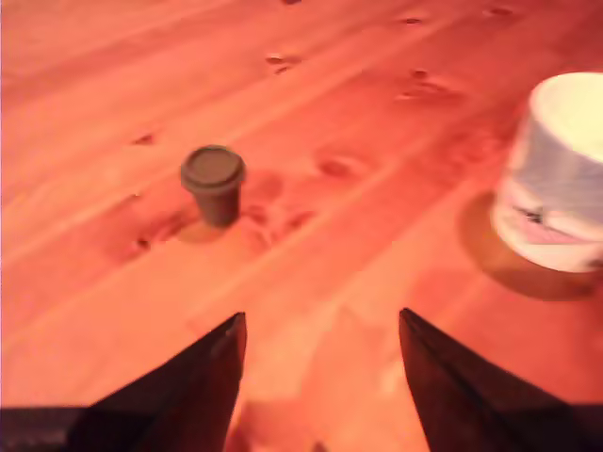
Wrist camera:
Query: need width of the small dark brown coffee capsule near (213, 184)
In m, please. Reply in plain English.
Result: 0.03 metres or so.
Query: What's the 3D distance the coffee cup near (561, 172) to the small dark brown coffee capsule near (213, 184)? In m, please. Reply in plain English.
Result: Just about 0.17 metres.
Query: Estimate depth: the coffee cup near (561, 172). In m, please. Reply in plain English.
Result: It's about 0.20 metres away.
Query: What would a ruler say the small dark brown coffee capsule near (213, 184) is, lengthwise? In m, please. Reply in plain English.
Result: Maybe 0.05 metres.
